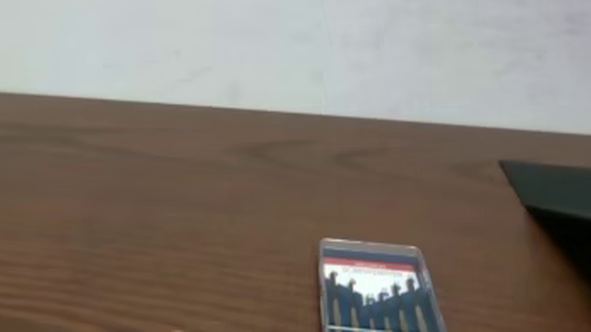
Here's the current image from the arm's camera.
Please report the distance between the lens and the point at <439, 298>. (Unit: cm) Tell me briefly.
The distance from the camera to the point at <439, 298> is 37.5 cm.
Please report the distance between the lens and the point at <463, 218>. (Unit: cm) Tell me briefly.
The distance from the camera to the point at <463, 218> is 46.5 cm.
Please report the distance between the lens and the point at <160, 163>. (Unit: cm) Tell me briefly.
The distance from the camera to the point at <160, 163> is 49.9 cm.
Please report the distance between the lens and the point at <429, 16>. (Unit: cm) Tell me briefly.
The distance from the camera to the point at <429, 16> is 56.5 cm.
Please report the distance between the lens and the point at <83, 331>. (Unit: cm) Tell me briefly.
The distance from the camera to the point at <83, 331> is 31.3 cm.
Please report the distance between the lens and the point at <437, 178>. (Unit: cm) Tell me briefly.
The distance from the camera to the point at <437, 178> is 52.0 cm.
